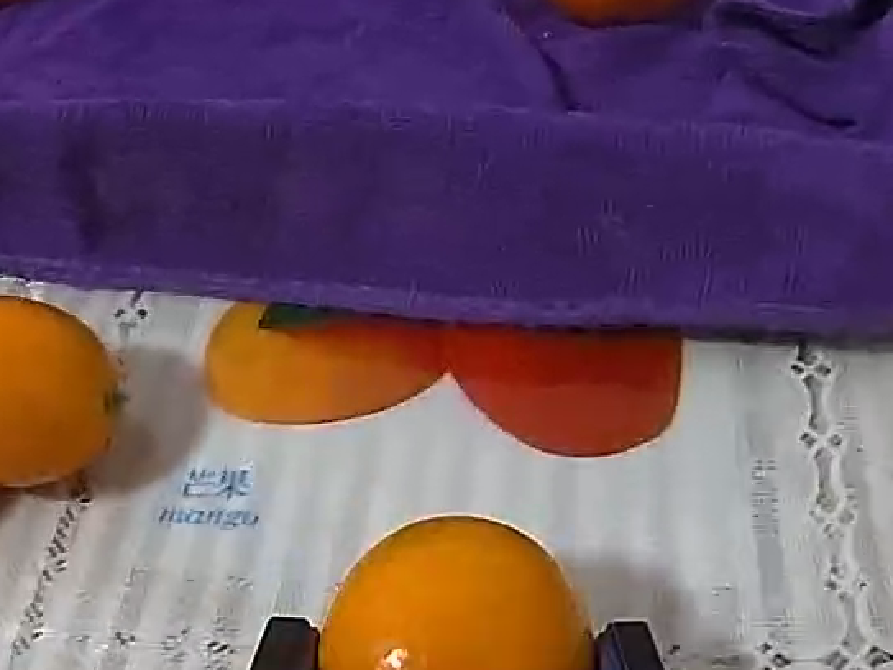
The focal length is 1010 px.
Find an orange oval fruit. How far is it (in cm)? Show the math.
Position in the image: (458, 636)
Edge pixels: (319, 660), (591, 660)
Span in pixels = 591 - 319 = 272 px
Actual span ≈ 3.0 cm
Distance from the camera = focal length · actual span / span in pixels = 1010 · 3.0 / 272 = 11.1 cm
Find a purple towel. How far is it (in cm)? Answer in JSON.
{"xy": [294, 64], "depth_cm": 23.8}
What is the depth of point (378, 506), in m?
0.15
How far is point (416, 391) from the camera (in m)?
0.17
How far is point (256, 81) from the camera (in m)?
0.23
